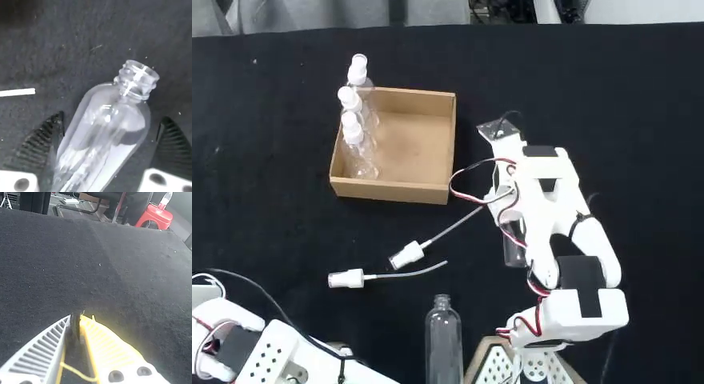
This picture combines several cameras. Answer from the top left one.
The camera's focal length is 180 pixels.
### How far away does point 32,33 sit from the point where this was shot, in inches? Round it. Reply in plain English.
Point 32,33 sits about 4in away.

### What depth does the camera see point 138,73 at, in inches? Round it. Reply in plain English.
Looks like 4in.

### In this picture, how far from the camera is point 160,153, in inches? Round it. Reply in plain English.
4in or so.

### distance from point 111,44 to point 32,33, in inches? Round it. Reply in plain English.
~2in

### From the camera, how far is point 182,128, in inches? Round it. Reply in plain English.
Its depth is about 5in.

